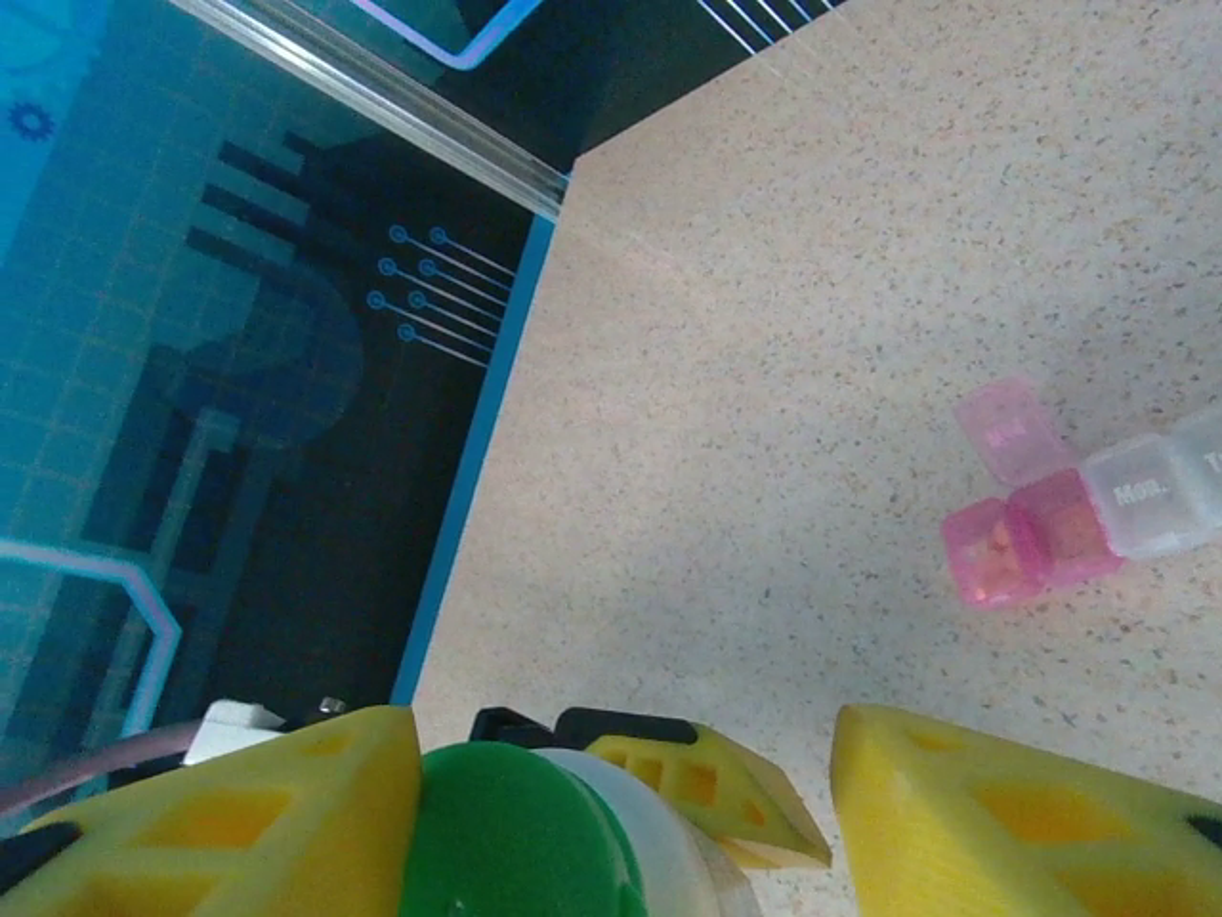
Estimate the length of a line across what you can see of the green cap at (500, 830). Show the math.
Real size ≈ 2.5 cm
Endpoints: (415, 830), (623, 830)
Size in pixels = 623 - 415 = 208 px
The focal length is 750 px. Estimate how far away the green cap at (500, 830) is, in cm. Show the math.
Distance from the camera = focal length × real size / size in pixels = 750 × 2.5 / 208 = 9.0 cm
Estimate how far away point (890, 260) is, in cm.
40.5
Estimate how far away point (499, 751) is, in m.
0.092
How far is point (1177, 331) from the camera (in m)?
0.282
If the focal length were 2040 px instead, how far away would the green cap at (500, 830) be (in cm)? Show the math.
Distance from the camera = focal length × real size / size in pixels = 2040 × 2.5 / 208 = 24.5 cm
